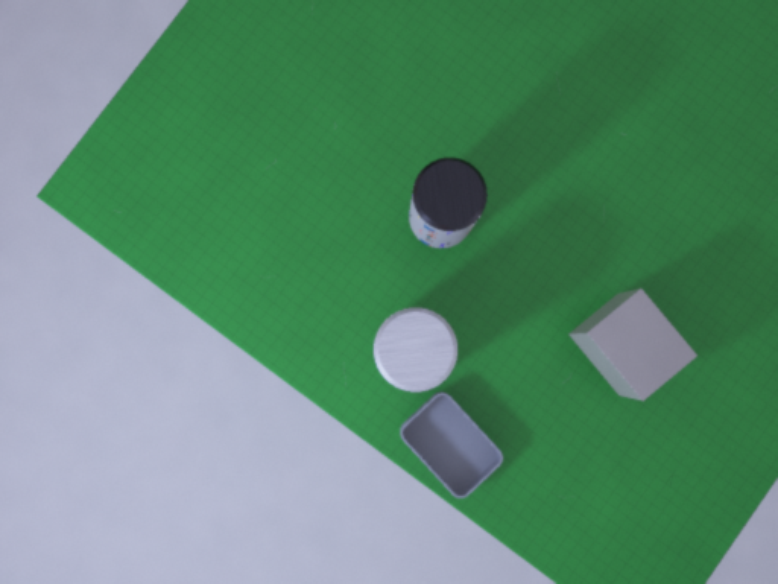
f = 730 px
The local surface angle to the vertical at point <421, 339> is 90 degrees.
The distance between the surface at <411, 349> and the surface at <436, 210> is 123 millimetres.
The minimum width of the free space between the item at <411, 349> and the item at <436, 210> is 69 millimetres.
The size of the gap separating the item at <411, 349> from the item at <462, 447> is 14 millimetres.
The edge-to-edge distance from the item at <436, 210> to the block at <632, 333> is 145 millimetres.
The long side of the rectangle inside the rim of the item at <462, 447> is 88 millimetres.
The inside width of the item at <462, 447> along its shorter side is 59 millimetres.
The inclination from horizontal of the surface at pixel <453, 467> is 0 degrees.
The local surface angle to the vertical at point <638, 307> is 90 degrees.
